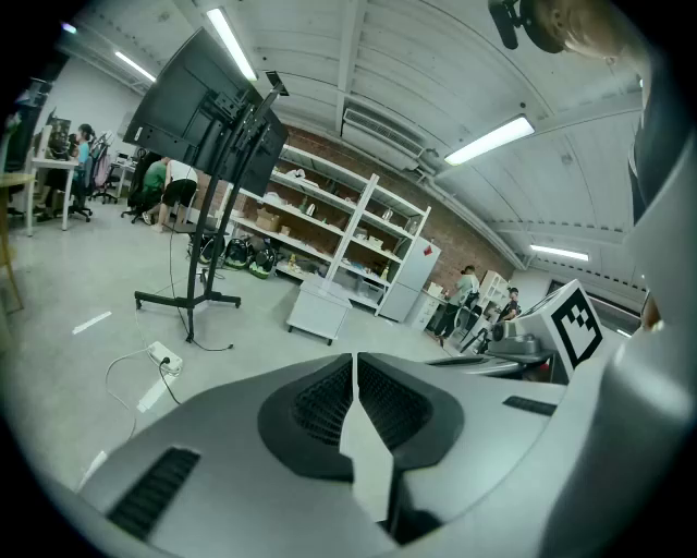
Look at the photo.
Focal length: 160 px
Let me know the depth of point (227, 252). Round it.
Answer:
Somewhere near 72 in.
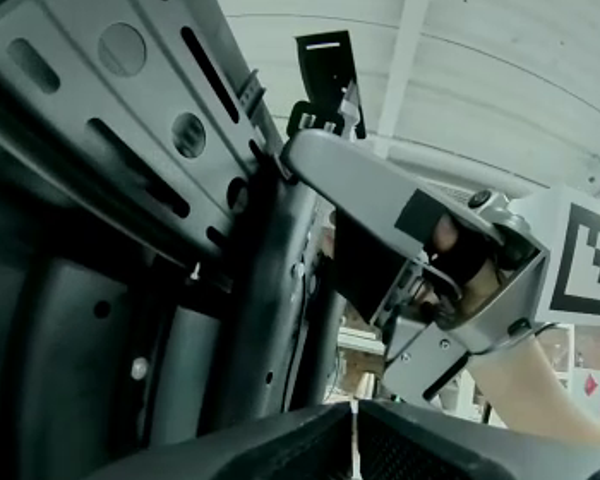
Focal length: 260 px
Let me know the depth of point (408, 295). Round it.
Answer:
Somewhere near 6 in.
